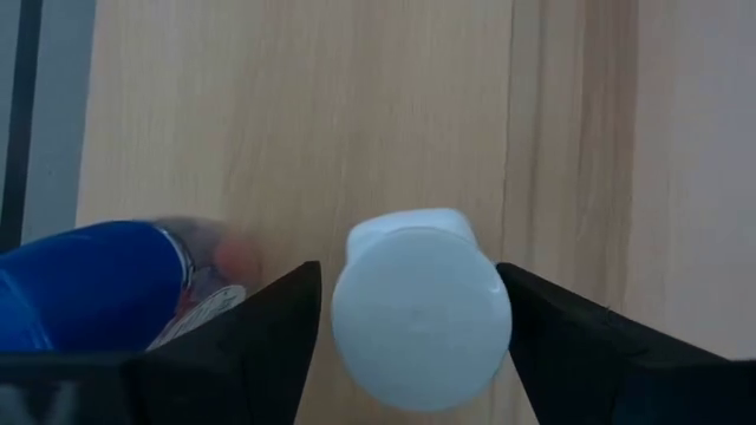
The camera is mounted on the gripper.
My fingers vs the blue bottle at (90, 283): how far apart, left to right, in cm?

left 7.7 cm

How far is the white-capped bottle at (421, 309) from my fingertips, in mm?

31 mm

